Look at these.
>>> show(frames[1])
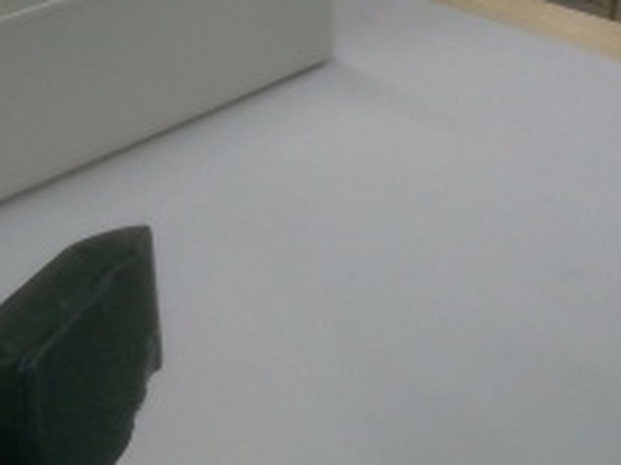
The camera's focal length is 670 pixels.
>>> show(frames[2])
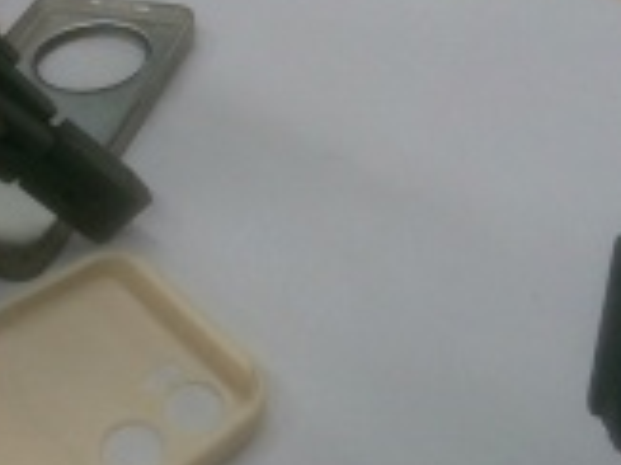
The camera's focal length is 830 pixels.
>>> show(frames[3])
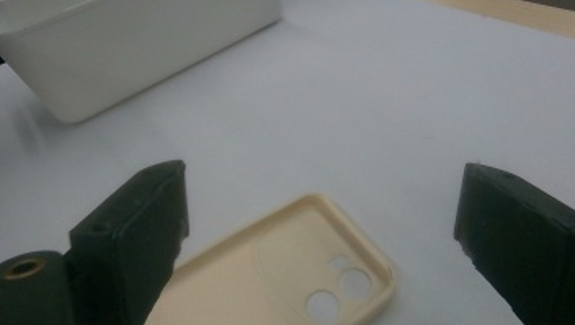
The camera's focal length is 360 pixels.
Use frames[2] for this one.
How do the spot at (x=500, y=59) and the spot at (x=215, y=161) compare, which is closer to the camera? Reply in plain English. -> The spot at (x=215, y=161) is in front.
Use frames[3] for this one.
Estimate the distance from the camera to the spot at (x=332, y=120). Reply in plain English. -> It's about 28.3 centimeters away.
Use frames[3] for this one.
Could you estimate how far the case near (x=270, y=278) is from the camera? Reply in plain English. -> 20.1 centimeters.
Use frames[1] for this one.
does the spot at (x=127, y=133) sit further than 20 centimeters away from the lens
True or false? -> true
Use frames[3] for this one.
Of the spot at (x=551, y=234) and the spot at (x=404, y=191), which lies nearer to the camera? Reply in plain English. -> Pretty sure it's the spot at (x=551, y=234).
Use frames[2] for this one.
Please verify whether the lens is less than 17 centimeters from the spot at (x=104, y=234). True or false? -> false
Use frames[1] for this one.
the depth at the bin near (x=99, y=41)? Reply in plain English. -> The bin near (x=99, y=41) sits about 34.8 centimeters away.
